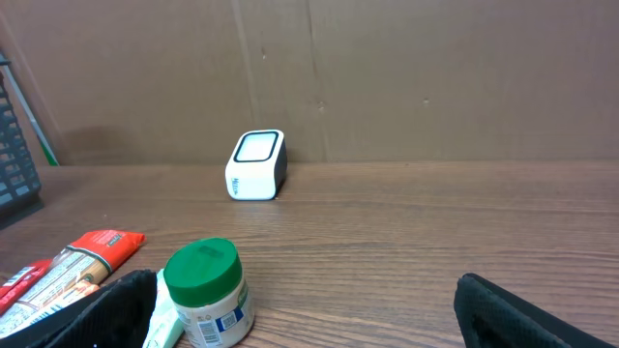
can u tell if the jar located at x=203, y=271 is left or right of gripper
The jar located at x=203, y=271? left.
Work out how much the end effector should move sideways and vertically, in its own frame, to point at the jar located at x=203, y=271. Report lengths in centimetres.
It's 8.9 centimetres to the left and 11.7 centimetres down.
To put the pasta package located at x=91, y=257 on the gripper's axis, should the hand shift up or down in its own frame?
Shift down.
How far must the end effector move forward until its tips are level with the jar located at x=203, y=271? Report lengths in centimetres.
About 13.7 centimetres along the axis.
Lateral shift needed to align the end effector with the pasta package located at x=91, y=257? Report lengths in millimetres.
That's 276 millimetres to the left.
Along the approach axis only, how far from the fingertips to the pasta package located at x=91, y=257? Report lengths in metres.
Something like 0.242 metres.
